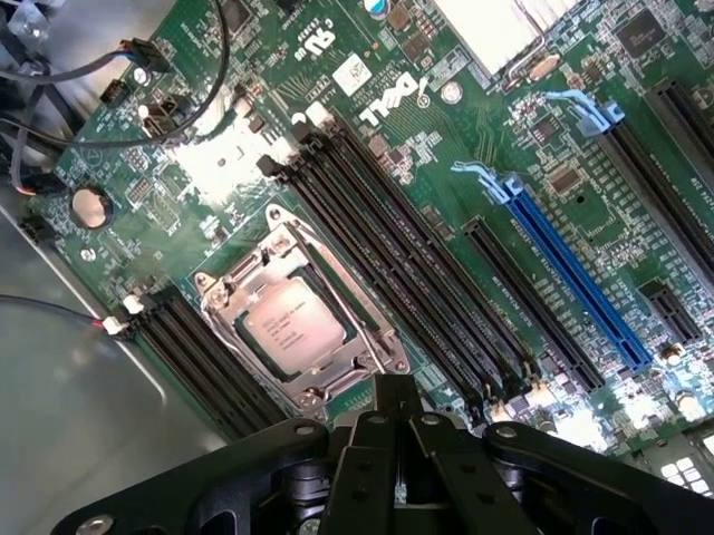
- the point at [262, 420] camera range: 0.241 m
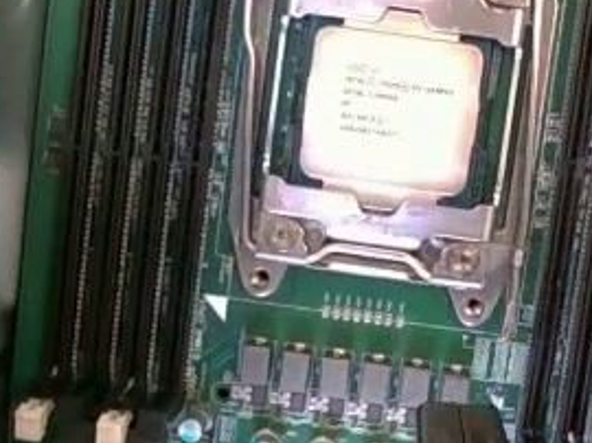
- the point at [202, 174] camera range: 0.225 m
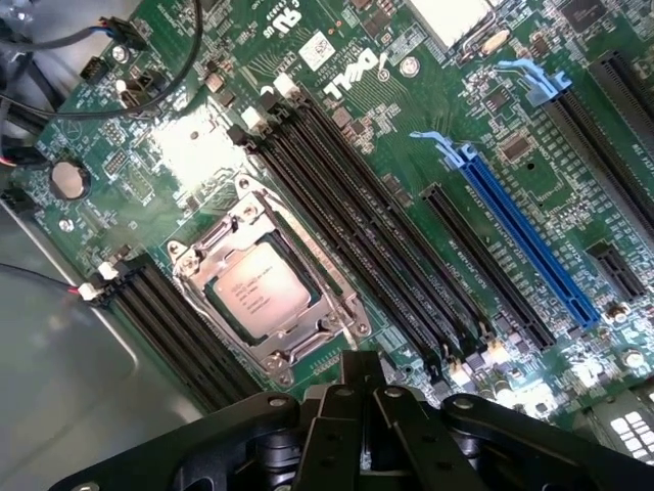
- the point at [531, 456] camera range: 0.085 m
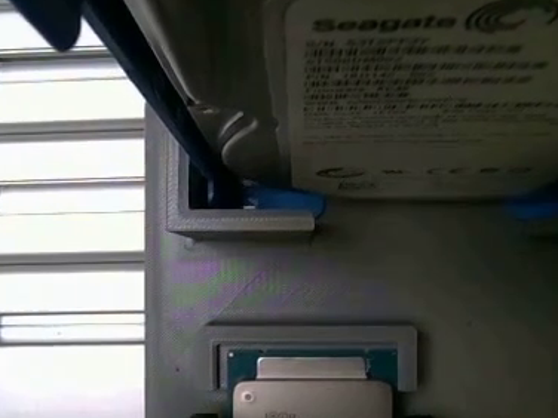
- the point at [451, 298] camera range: 0.162 m
